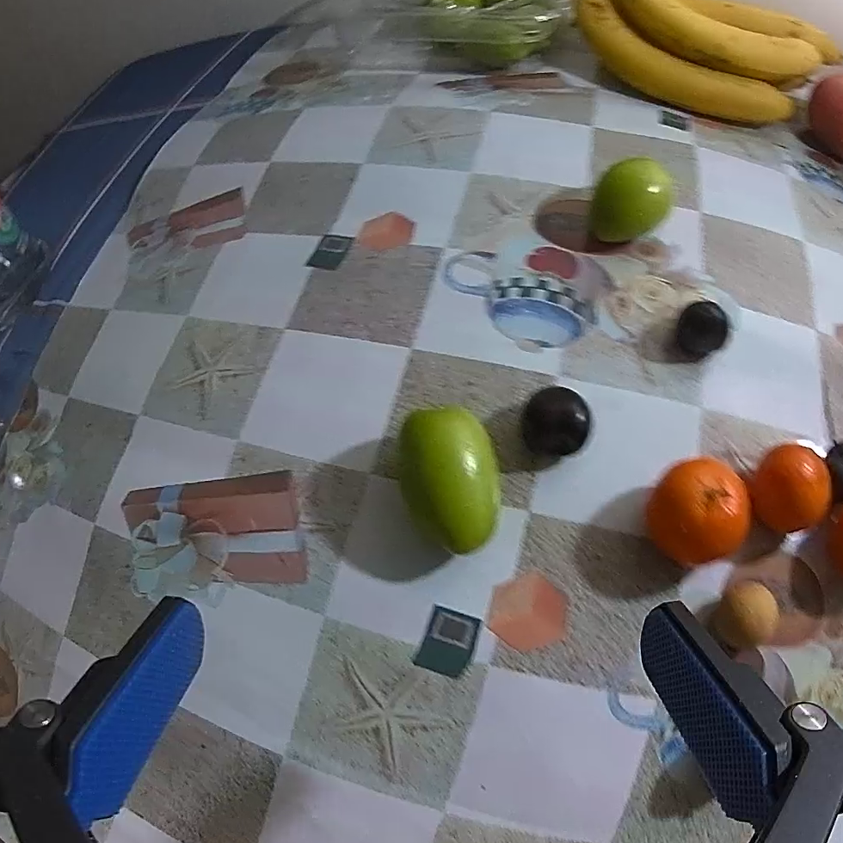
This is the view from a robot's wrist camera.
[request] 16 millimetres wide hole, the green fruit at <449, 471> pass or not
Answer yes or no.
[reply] no
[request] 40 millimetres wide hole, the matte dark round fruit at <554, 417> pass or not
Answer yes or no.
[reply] yes
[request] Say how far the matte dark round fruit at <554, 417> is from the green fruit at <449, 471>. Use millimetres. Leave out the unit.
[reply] 47
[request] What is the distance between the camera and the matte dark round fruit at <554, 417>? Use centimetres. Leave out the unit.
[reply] 19.6
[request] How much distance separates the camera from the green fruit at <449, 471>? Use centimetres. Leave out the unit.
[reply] 18.2
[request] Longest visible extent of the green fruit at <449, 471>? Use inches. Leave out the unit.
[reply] 2.1
